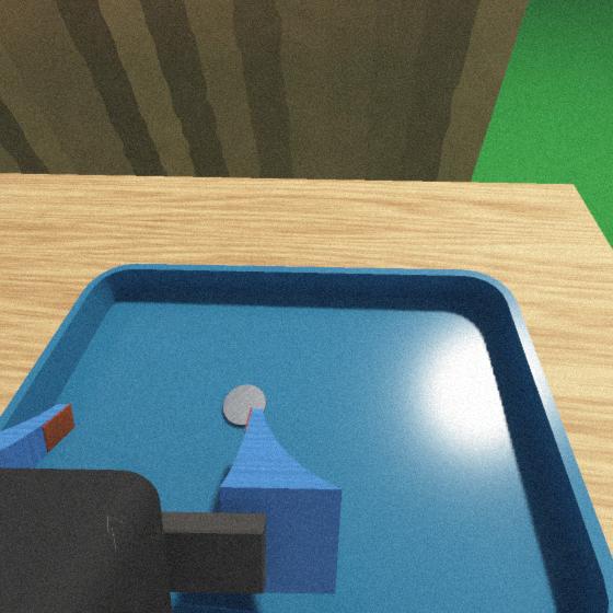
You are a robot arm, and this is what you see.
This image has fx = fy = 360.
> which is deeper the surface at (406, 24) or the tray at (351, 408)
the surface at (406, 24)
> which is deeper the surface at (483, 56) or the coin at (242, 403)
the surface at (483, 56)
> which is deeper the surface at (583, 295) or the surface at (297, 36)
the surface at (297, 36)
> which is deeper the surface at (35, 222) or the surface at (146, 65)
the surface at (146, 65)
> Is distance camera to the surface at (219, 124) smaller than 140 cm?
yes
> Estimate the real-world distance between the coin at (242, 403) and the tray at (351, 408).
about 5.4 cm
